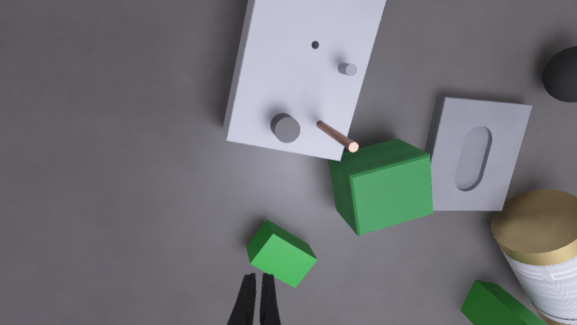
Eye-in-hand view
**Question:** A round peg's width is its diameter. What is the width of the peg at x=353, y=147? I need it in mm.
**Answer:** 5

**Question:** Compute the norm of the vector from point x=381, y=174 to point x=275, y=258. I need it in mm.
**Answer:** 99

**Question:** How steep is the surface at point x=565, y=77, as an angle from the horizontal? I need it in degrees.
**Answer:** 65

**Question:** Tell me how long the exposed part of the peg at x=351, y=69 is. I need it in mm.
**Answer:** 14

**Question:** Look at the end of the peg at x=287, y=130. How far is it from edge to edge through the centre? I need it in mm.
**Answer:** 16

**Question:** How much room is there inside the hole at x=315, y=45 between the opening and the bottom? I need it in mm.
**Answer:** 9

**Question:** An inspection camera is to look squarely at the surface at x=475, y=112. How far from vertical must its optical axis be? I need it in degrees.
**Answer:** 0

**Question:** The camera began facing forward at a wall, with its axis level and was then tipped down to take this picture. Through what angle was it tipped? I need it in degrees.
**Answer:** 68

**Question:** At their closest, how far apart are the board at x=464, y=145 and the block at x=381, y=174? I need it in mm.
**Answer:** 14

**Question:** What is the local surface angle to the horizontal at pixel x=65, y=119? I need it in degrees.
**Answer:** 0

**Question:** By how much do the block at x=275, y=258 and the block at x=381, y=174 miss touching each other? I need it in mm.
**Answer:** 36

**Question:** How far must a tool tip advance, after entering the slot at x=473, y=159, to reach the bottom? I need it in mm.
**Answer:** 5

